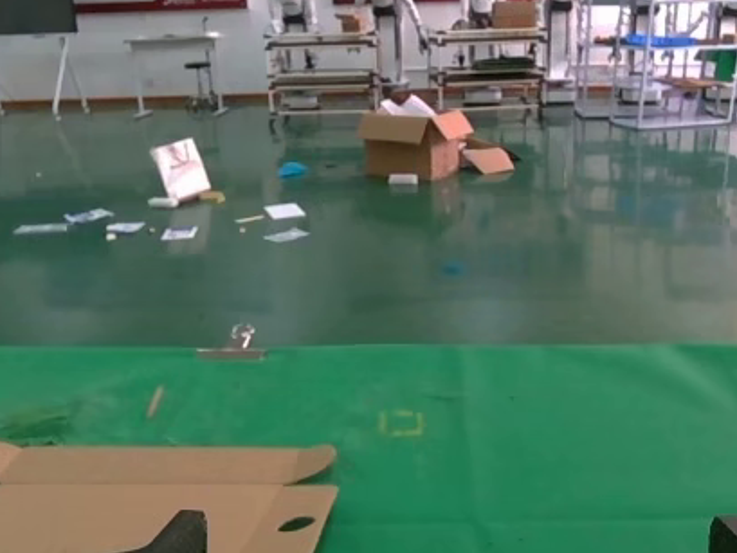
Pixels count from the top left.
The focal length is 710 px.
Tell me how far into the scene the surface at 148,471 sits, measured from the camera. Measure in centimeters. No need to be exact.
59 centimeters
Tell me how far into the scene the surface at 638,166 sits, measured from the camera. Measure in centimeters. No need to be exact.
512 centimeters
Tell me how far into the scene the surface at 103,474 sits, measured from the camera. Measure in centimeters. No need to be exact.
59 centimeters
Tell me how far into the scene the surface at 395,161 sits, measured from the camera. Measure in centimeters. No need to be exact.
450 centimeters
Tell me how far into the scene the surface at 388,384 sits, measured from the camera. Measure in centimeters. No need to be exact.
71 centimeters
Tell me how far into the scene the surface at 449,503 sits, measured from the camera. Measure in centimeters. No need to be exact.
54 centimeters
